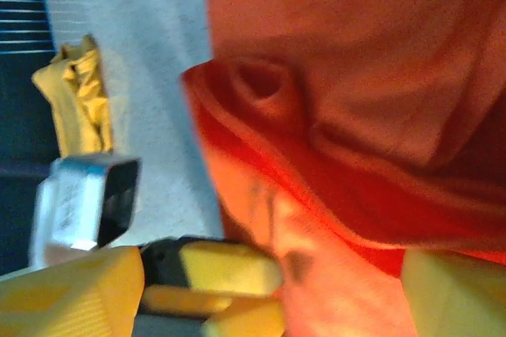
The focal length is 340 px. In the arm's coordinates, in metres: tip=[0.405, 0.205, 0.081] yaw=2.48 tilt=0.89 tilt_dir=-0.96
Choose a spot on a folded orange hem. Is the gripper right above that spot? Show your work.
Folded orange hem: pixel (353, 212)
Spot straight below the gripper: (346, 224)
Error right in the picture ~ 0.000 m
Error up in the picture ~ 0.004 m
Picture right, in the arm's axes = (cos(yaw), sin(yaw)) = (cos(2.48), sin(2.48)) = (-0.789, 0.614)
Picture up, in the arm's axes = (-sin(yaw), cos(yaw)) = (-0.614, -0.789)
Move = error right * picture right + error up * picture up = 0.000 * (-0.789, 0.614) + 0.004 * (-0.614, -0.789) = (-0.002, -0.003) m
Goal = tip + move = (0.405, 0.205) + (-0.002, -0.003) = (0.403, 0.202) m
Length of the move = sqrt((-0.002)**2 + (-0.003)**2) = 0.004 m
Lined up (within 0.02 m)? 0.004 < 0.02, so yes
